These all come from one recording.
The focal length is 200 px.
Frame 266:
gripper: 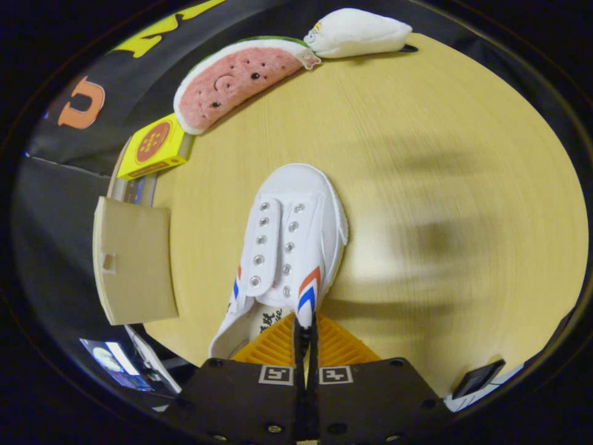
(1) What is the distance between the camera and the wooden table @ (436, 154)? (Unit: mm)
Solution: 149 millimeters.
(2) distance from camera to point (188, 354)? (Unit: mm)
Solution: 302 millimeters.
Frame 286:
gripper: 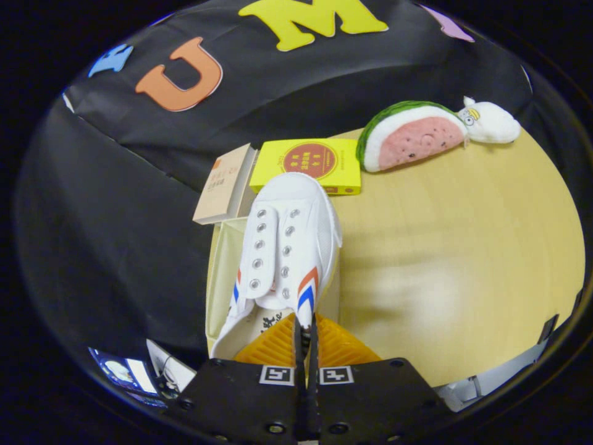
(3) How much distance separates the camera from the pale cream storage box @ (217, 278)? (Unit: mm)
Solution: 326 millimeters.
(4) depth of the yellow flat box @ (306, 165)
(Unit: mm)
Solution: 456 millimeters.
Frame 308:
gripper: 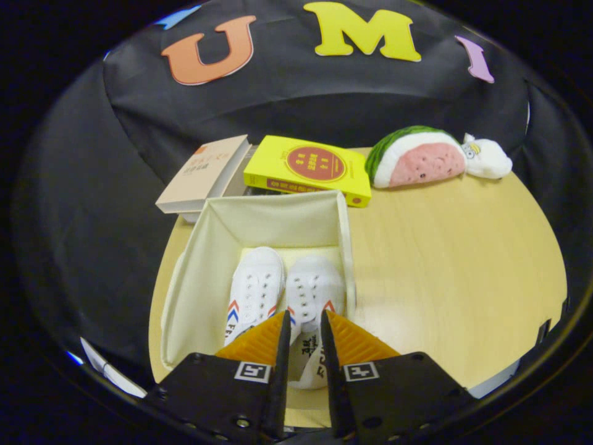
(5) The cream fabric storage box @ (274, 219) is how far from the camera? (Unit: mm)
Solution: 261 millimeters.
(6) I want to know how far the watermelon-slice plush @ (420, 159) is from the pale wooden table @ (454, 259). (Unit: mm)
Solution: 249 millimeters.
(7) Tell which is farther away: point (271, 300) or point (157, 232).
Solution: Point (157, 232).
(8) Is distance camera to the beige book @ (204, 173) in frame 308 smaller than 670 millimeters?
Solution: Yes.
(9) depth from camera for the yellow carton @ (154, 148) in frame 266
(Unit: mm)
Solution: 351 millimeters.
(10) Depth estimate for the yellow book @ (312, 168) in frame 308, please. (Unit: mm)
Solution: 395 millimeters.
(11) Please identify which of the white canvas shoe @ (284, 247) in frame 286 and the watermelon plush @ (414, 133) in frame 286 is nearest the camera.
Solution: The white canvas shoe.
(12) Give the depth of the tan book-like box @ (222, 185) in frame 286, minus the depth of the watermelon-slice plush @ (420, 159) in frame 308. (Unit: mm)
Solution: 166 millimeters.
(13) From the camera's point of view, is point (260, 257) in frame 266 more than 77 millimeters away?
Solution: Yes.
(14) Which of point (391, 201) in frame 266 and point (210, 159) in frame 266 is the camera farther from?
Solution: Point (210, 159) in frame 266.
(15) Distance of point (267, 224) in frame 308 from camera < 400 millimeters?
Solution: Yes.
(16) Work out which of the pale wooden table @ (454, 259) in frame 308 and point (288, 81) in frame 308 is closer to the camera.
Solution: The pale wooden table @ (454, 259) in frame 308.
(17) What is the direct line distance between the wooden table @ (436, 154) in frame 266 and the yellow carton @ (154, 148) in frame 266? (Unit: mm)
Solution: 535 millimeters.
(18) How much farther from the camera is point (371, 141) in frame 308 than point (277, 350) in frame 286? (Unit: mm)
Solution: 505 millimeters.
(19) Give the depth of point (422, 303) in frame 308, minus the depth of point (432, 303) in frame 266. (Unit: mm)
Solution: 117 millimeters.
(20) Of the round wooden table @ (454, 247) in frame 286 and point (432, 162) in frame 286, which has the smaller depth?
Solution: The round wooden table @ (454, 247) in frame 286.
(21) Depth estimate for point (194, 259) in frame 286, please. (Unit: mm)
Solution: 844 millimeters.
